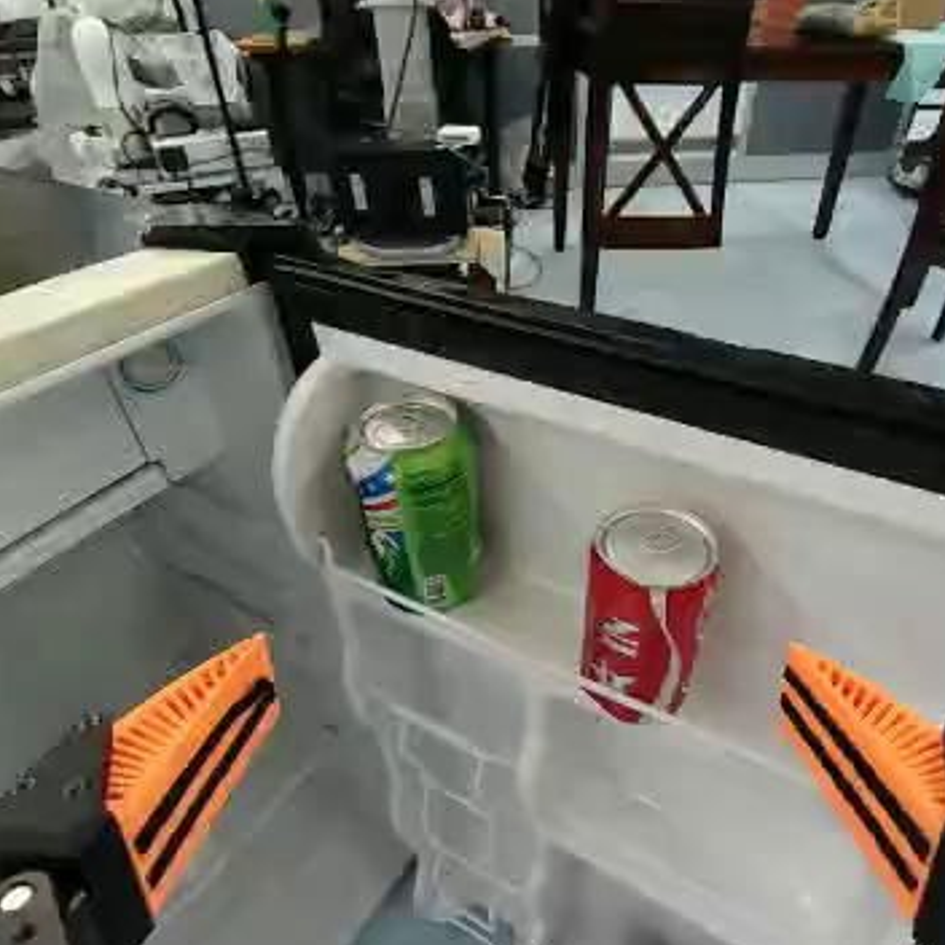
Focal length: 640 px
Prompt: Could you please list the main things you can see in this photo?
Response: I can see a green can, a red can, a white door shelf, two orange gripper fingers, and dark wooden furniture in the background.

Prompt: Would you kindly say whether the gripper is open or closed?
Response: It is open.

Prompt: 2.6 cm of clearance, enough for the green can seen at (422, 514)? Return a boolean.
Response: False

Prompt: What's the physical length of the red can seen at (645, 618) (centimeters)?
Response: 9.4 cm.

Prompt: wondering how long the green can seen at (422, 514) is
(Unit: centimeters)
Response: 11.8 cm.

Prompt: Verify: width of the red can seen at (645, 618) > 7.8 cm? Return a boolean.
Response: False

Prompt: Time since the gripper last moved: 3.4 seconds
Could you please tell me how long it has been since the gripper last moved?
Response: It has been 3.4 seconds since the gripper last moved.

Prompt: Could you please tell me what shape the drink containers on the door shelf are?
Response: They are cylindrical.

